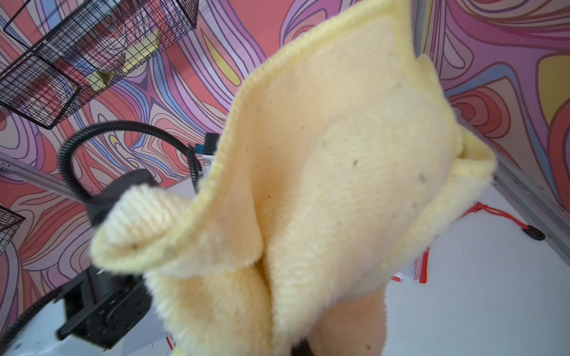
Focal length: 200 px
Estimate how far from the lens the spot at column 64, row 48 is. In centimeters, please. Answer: Roughly 43.2 centimeters
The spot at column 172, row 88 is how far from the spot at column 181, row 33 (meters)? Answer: Roughly 0.159 meters
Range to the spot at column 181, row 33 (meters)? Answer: Roughly 0.438 meters
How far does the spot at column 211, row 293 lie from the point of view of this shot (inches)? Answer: Roughly 2.5 inches
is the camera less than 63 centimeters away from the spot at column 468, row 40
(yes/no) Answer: Yes
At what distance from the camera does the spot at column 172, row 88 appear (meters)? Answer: Roughly 0.557 meters
